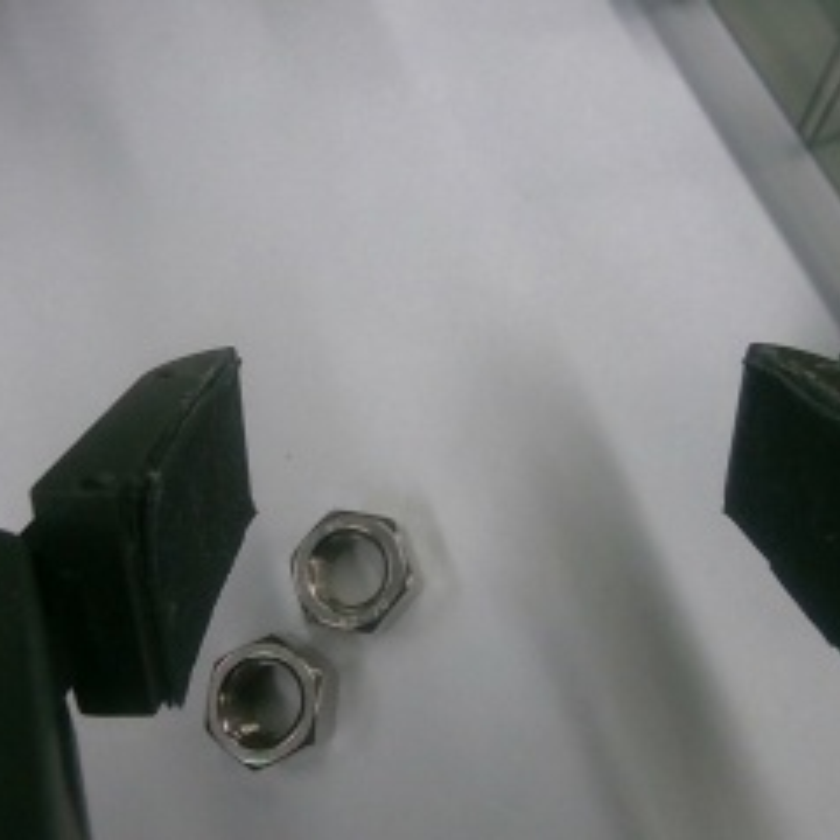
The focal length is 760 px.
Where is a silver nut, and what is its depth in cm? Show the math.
Pixel: (341, 610)
Endpoints: (292, 572), (414, 572)
Apparent span = 414 − 292 = 122 px
Actual span ≈ 2.2 cm
Distance = focal length × actual span / apparent span = 760 × 2.2 / 122 = 13.7 cm
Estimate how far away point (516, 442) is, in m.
0.15
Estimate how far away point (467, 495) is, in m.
0.15
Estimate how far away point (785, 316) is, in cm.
15.1
